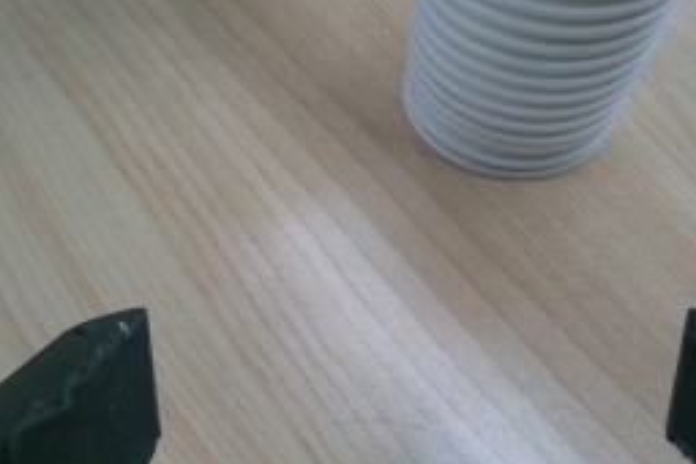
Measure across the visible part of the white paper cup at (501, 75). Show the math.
Real size ≈ 6.9 cm
Edge pixels: (405, 75), (637, 75)
Size in pixels = 637 − 405 = 232 px
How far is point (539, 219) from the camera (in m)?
0.184
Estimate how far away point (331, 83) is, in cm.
21.3
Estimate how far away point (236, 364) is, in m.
0.161
